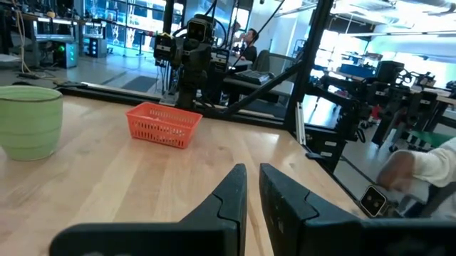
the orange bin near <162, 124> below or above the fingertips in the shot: above
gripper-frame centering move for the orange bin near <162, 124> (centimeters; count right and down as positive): [-15.3, 9.8]
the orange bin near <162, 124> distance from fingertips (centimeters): 40.5
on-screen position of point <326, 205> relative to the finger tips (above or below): below
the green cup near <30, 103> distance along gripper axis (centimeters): 22.1
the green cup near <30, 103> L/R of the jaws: left
